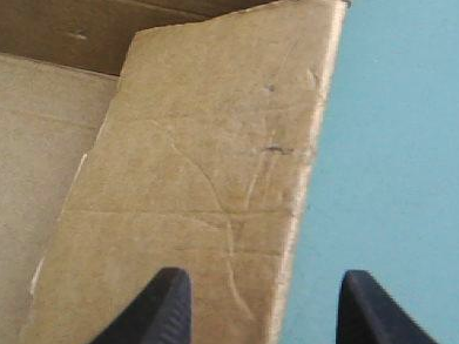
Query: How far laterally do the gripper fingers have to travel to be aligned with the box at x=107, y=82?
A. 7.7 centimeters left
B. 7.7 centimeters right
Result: A. 7.7 centimeters left
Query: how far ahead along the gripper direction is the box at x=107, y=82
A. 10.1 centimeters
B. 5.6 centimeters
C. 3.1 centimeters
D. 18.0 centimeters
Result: D. 18.0 centimeters
